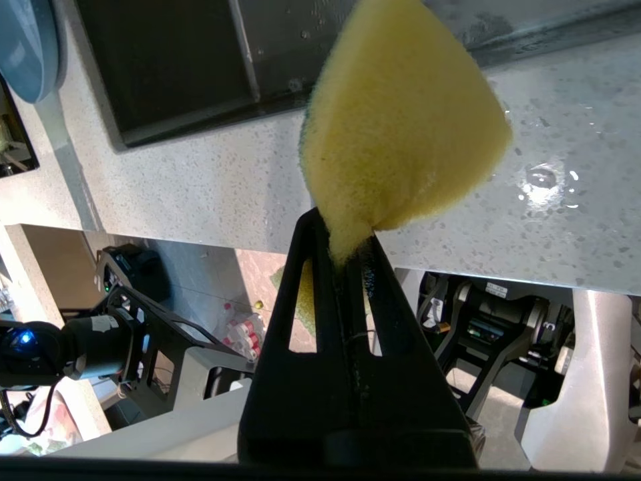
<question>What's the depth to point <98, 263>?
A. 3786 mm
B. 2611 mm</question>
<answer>B</answer>
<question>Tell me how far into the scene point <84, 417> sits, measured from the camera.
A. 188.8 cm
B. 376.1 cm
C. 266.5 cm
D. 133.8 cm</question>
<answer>D</answer>
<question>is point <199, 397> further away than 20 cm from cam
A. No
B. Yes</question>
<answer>B</answer>
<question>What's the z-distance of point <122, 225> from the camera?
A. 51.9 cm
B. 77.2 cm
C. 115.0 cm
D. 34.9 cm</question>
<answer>A</answer>
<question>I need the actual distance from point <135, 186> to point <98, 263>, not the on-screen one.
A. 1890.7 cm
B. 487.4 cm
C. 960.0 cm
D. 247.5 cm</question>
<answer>D</answer>
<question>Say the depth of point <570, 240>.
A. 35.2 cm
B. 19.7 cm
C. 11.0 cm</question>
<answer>B</answer>
